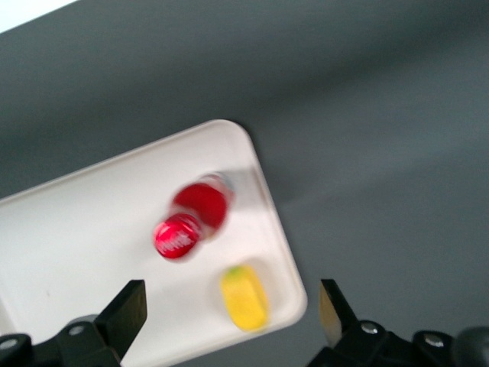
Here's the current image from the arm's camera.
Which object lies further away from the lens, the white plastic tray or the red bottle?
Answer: It's the white plastic tray.
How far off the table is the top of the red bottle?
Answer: Its top is 16.6 cm up.
